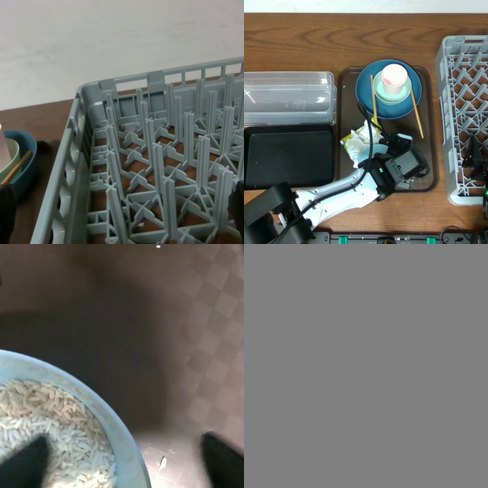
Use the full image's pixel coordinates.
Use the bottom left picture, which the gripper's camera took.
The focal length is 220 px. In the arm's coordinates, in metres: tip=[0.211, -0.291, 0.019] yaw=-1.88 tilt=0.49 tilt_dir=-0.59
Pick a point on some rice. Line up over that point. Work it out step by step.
Rice: at (34, 421)
Spot straight below the gripper: (117, 435)
Error right in the picture ≈ -0.040 m
Error up in the picture ≈ 0.006 m
Picture right, in the arm's axes = (cos(yaw), sin(yaw)) = (cos(-1.88), sin(-1.88)) = (-0.304, -0.953)
Picture up, in the arm's axes = (-sin(yaw), cos(yaw)) = (0.953, -0.304)
Move = error right × picture right + error up × picture up = -0.040 × (-0.304, -0.953) + 0.006 × (0.953, -0.304) = (0.018, 0.036) m
Goal = tip + move = (0.211, -0.291) + (0.018, 0.036) = (0.229, -0.255) m
Length of the move = √(0.018² + 0.036²) = 0.040 m
Lined up before moving (within 0.02 m)? 0.040 ≥ 0.02, so no
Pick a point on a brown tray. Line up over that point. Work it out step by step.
Brown tray: at (210, 346)
Spot straight below the gripper: (117, 435)
Error right in the picture ≈ 0.055 m
Error up in the picture ≈ 0.046 m
Picture right, in the arm's axes = (cos(yaw), sin(yaw)) = (cos(-1.88), sin(-1.88)) = (-0.304, -0.953)
Picture up, in the arm's axes = (-sin(yaw), cos(yaw)) = (0.953, -0.304)
Move = error right × picture right + error up × picture up = 0.055 × (-0.304, -0.953) + 0.046 × (0.953, -0.304) = (0.027, -0.066) m
Goal = tip + move = (0.211, -0.291) + (0.027, -0.066) = (0.238, -0.357) m
Length of the move = √(0.027² + (-0.066)²) = 0.071 m
Lined up before moving (within 0.02 m)? 0.071 ≥ 0.02, so no
